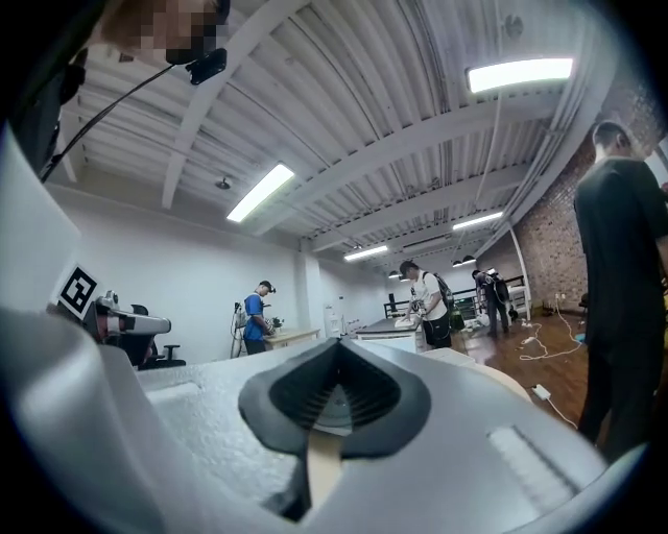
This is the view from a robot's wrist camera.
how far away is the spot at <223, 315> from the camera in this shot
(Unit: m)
2.001 m

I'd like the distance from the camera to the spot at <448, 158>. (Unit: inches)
66.6 in

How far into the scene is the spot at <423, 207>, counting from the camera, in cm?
246.8 cm

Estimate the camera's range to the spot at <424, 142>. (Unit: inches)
48.0 in

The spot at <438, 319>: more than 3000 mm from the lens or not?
no

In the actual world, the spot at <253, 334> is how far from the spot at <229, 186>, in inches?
65.6 in

